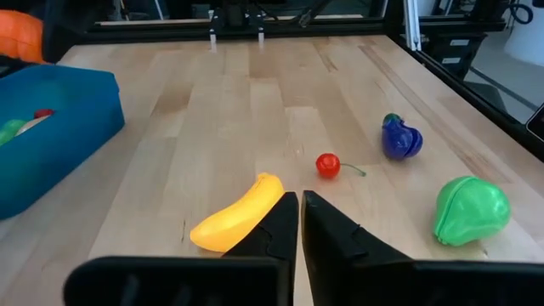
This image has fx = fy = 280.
The curved yellow plastic banana is the target; the vertical direction the red cherry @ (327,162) needs to travel in the image is down.
The side of the image the red cherry must move toward to reach the curved yellow plastic banana is the left.
